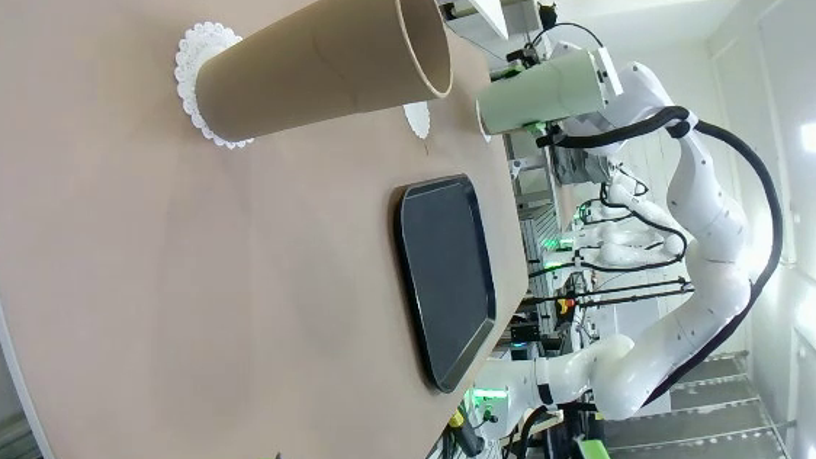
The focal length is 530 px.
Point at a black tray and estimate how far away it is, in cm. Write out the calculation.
Position in the image: (437, 218)
Endpoints: (429, 182), (466, 369)
Apparent size = sqrt((466 - 429)**2 + (369 - 182)**2) = 191 px
True size ~ 26.1 cm
Depth = focal length * true size / apparent size = 530 * 26.1 / 191 = 72.4 cm
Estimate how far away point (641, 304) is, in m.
2.749
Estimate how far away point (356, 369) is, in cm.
47.6
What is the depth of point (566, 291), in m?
2.794
